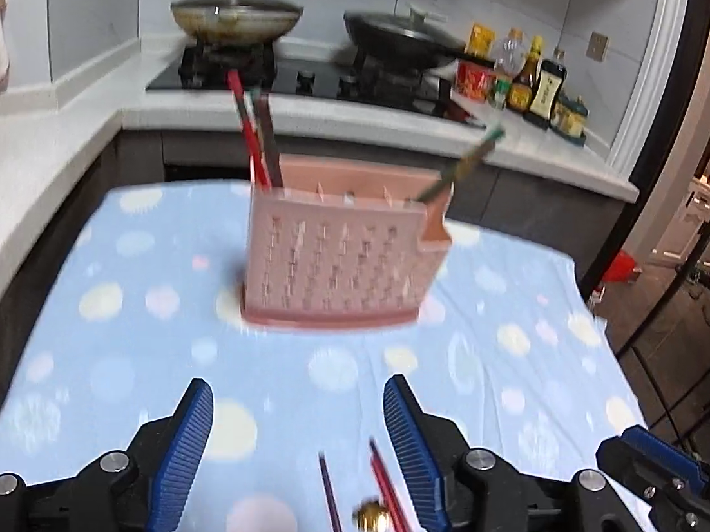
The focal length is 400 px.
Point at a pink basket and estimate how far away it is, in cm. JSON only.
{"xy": [343, 253], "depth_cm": 32.1}
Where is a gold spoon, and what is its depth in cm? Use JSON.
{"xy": [372, 520], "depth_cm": 23.9}
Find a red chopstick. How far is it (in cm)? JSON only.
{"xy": [328, 491], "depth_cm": 26.3}
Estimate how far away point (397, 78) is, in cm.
89.5
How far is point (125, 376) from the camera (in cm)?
30.9
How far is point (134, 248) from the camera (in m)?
0.427
